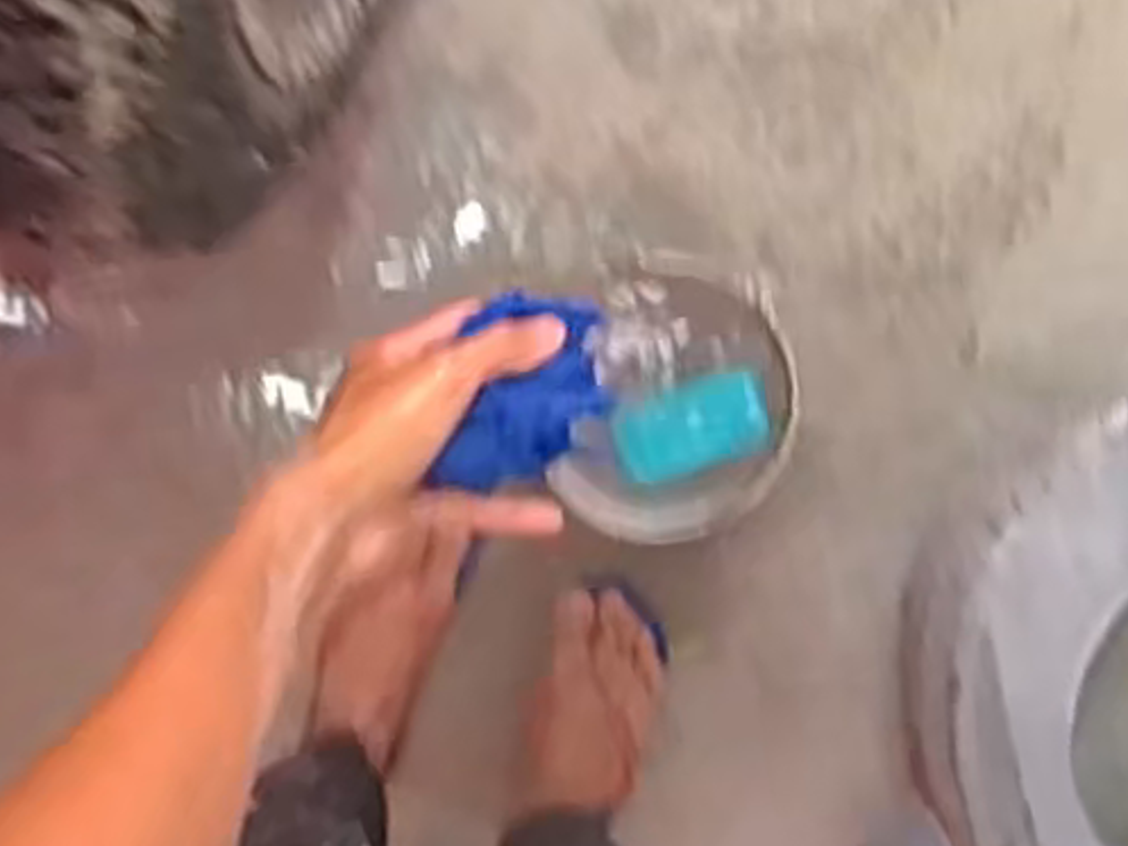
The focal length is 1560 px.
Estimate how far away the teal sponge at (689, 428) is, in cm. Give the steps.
Opposite edges: (613, 459), (767, 401)
Real size ≈ 12.2 cm
Apparent size = √((767 - 613)² + (459 - 401)²) = 165 px
Distance = focal length · real size / apparent size = 1560 · 12.2 / 165 = 115.3 cm
